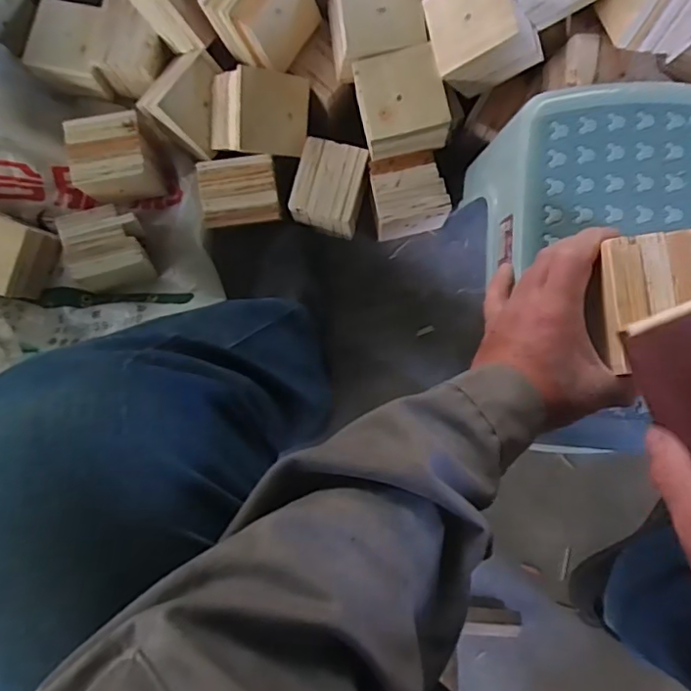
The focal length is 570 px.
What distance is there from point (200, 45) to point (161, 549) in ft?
2.110

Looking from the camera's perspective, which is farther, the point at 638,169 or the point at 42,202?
the point at 42,202

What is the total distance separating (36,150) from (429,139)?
55.6cm

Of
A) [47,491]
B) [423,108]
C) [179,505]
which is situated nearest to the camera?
[47,491]

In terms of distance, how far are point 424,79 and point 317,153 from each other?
0.498ft

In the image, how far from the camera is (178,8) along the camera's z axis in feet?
2.194

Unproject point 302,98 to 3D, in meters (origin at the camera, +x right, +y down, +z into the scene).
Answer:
(-0.053, -0.307, 0.706)

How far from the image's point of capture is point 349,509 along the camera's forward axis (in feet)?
0.979

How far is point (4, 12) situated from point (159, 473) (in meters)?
0.855

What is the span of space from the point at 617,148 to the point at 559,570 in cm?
53.4

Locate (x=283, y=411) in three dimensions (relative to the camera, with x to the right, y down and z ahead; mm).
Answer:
(-56, 59, 511)

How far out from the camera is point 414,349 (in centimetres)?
76.6

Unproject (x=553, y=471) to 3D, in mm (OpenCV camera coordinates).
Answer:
(275, 166, 751)

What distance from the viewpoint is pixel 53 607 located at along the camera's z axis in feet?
0.849

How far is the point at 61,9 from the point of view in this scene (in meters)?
0.754

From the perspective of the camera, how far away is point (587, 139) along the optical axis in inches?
18.63

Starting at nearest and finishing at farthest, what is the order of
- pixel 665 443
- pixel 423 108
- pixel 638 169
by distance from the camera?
pixel 665 443, pixel 638 169, pixel 423 108

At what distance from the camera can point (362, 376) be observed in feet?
2.443

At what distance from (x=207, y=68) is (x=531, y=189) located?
18.27 inches

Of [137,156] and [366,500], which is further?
[137,156]

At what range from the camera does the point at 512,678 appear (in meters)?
0.732

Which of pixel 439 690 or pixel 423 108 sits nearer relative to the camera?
pixel 439 690

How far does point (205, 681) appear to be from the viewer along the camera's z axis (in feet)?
0.683
